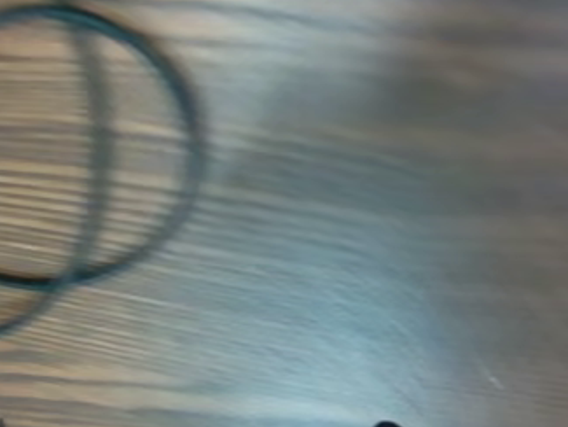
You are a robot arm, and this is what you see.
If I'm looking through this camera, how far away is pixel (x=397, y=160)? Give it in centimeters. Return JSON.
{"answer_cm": 15.9}
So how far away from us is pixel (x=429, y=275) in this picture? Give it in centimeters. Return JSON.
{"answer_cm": 17.0}
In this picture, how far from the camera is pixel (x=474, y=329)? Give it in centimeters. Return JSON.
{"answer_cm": 17.5}
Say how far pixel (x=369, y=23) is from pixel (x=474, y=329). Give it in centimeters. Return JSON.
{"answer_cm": 9.2}
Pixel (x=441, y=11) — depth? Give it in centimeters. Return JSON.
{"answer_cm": 14.4}
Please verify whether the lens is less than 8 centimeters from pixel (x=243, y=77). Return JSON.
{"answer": false}
